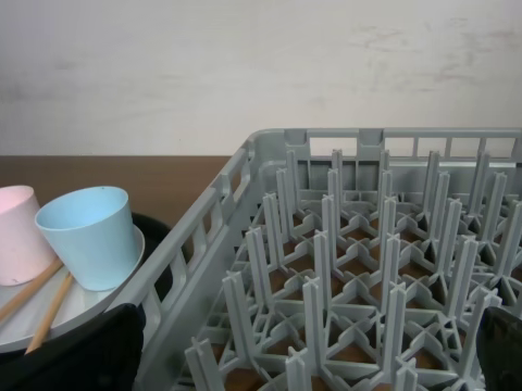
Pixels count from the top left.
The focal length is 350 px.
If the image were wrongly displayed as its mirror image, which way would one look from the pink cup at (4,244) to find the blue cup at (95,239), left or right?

left

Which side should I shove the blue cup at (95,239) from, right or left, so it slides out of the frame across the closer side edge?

right

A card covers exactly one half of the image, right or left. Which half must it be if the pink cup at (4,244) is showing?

right

